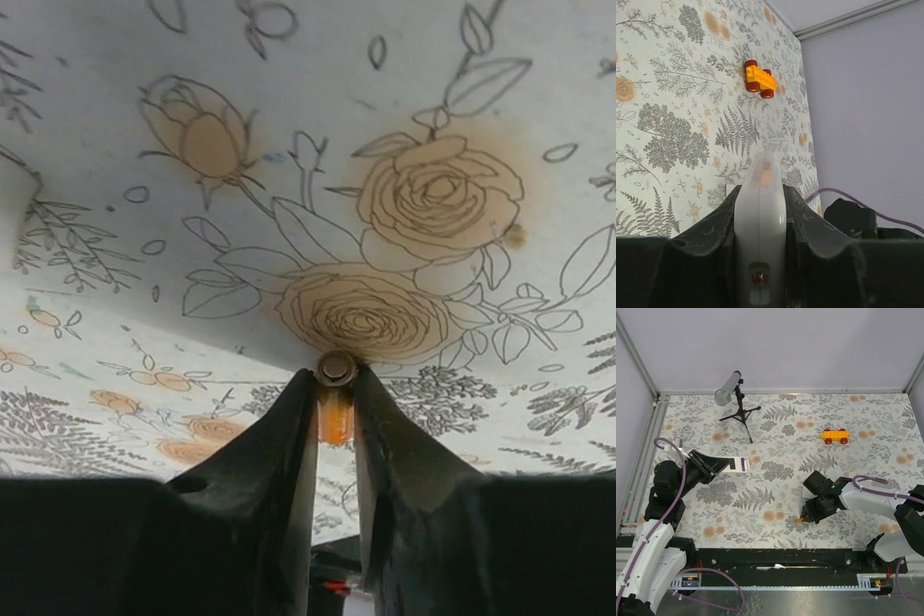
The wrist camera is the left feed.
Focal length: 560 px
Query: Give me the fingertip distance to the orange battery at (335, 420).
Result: 0.4 inches
